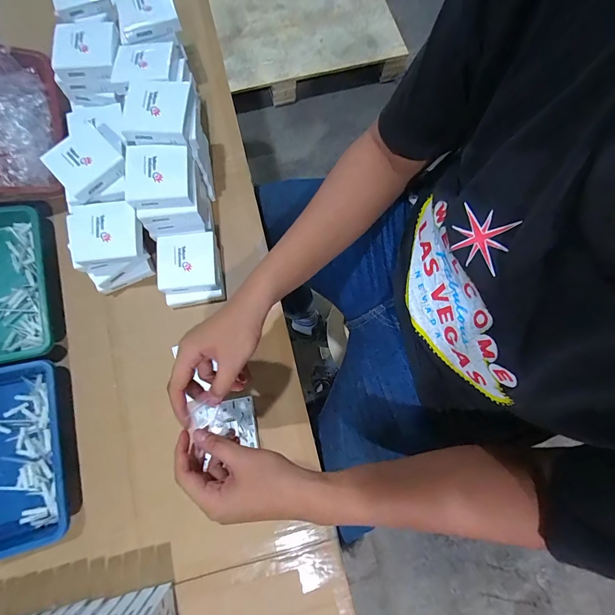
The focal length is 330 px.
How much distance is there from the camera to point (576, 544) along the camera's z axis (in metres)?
0.276

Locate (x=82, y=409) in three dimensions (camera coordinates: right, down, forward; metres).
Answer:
(-0.343, 0.155, 0.503)

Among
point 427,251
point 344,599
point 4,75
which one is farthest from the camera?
point 4,75

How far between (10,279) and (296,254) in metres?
0.455

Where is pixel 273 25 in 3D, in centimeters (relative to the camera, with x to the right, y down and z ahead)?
(-14.2, -118.5, 138.1)

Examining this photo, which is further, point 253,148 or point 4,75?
point 253,148

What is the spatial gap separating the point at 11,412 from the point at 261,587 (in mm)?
425

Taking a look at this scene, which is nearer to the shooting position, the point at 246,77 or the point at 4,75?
the point at 4,75

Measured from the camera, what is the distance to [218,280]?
49.9cm

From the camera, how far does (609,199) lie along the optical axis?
8.02 inches

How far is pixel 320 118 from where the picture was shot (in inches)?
56.25

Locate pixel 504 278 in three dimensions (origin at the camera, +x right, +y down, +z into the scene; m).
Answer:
(0.165, -0.024, 0.276)

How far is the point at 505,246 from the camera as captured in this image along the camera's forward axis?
0.902 ft

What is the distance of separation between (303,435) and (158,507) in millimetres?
232

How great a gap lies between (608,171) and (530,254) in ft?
0.231

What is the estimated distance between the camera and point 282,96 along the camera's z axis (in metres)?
1.395

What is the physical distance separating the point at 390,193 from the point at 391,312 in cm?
15.7

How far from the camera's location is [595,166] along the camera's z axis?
205 mm

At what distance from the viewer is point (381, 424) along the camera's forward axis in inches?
18.15

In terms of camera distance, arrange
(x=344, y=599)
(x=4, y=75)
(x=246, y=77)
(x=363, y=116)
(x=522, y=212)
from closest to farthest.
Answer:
(x=522, y=212) < (x=344, y=599) < (x=4, y=75) < (x=246, y=77) < (x=363, y=116)

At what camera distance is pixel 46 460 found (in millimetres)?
460

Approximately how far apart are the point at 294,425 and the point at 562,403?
0.331 metres

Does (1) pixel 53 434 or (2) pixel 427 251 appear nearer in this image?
(2) pixel 427 251
